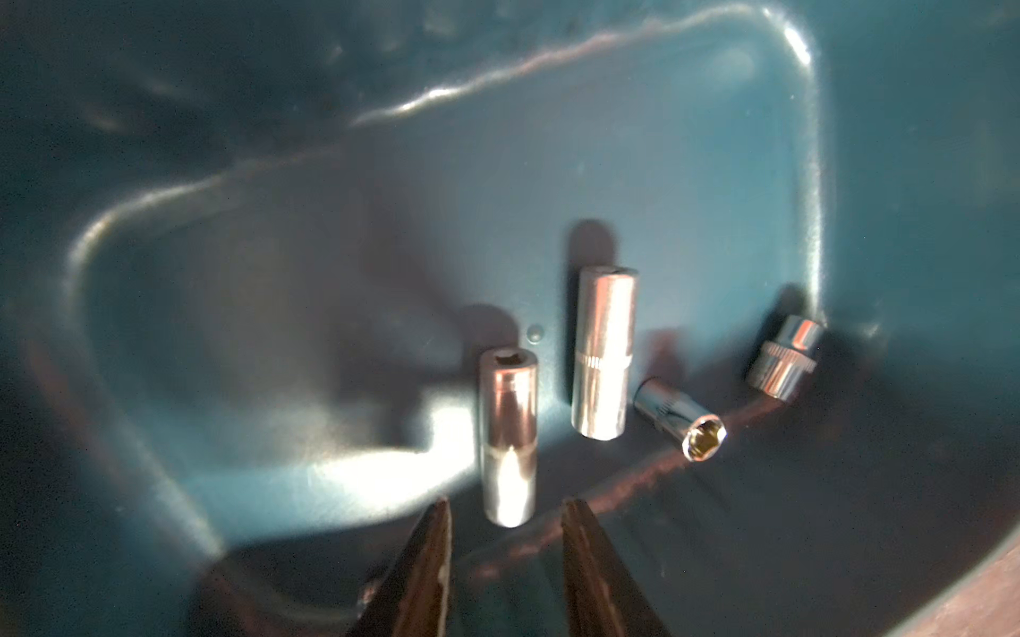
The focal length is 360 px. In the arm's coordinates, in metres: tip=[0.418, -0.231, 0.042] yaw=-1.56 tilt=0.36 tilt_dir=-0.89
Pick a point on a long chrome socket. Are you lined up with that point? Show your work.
Long chrome socket: at (508, 441)
Spot straight below the gripper: (495, 490)
Error right in the image ≈ 0.003 m
Error up in the image ≈ 0.016 m
Image right, in the arm's axes = (cos(yaw), sin(yaw)) = (cos(-1.56), sin(-1.56)) = (0.011, -1.000)
Image up, in the arm's axes = (-sin(yaw), cos(yaw)) = (1.000, 0.011)
Move = error right × image right + error up × image up = 0.003 × (0.011, -1.000) + 0.016 × (1.000, 0.011) = (0.016, -0.003) m
Goal = tip + move = (0.418, -0.231) + (0.016, -0.003) = (0.434, -0.234) m
Distance to move = √(0.016² + (-0.003)²) = 0.016 m
Lined up (within 0.02 m)? 0.016 < 0.02, so yes
